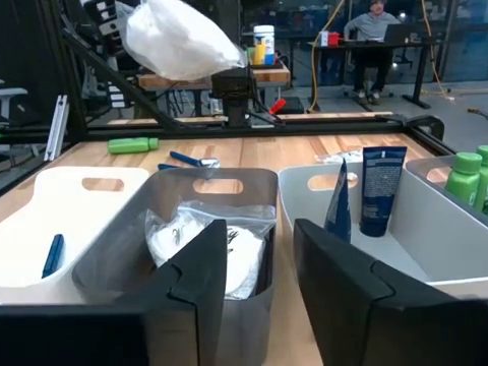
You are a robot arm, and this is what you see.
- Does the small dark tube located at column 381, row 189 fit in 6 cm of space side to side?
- yes
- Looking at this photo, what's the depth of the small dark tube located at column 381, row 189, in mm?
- Estimated at 355 mm.
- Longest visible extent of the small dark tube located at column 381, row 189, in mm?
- 101 mm or so.
